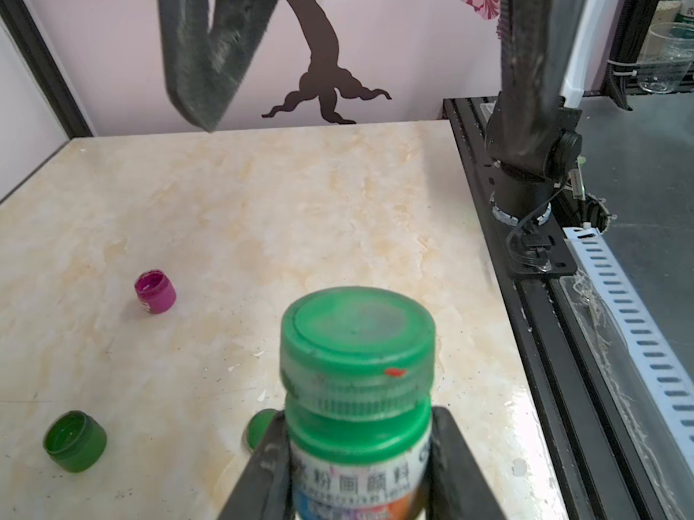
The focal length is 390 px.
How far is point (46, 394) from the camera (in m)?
0.359
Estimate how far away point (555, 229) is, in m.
0.457
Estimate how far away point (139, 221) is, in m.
0.542
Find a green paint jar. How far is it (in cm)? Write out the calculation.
Location: (355, 333)
Edge pixels: (285, 411), (430, 419)
Apparent span = sqrt((430 - 285)^2 + (419 - 411)^2) = 145 px
True span ≈ 3.0 cm
Distance = focal length * true span / apparent span = 390 * 3.0 / 145 = 8.1 cm
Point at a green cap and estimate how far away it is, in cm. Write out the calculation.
Location: (73, 436)
Edge pixels: (54, 422), (96, 460)
Apparent span = sqrt((96 - 54)^2 + (460 - 422)^2) = 57 px
True span ≈ 4.3 cm
Distance = focal length * true span / apparent span = 390 * 4.3 / 57 = 29.4 cm
